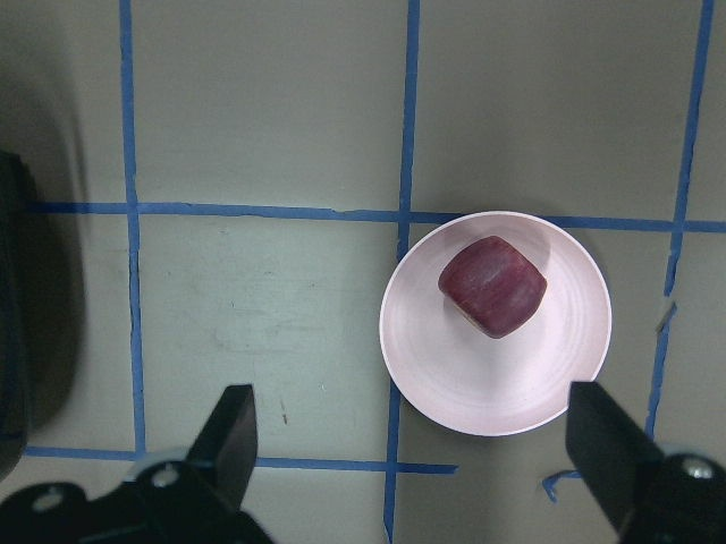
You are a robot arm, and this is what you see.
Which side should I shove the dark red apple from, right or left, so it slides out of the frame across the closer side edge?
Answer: left
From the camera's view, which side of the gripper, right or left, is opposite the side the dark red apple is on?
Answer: left
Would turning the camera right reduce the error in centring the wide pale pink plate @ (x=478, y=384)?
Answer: yes
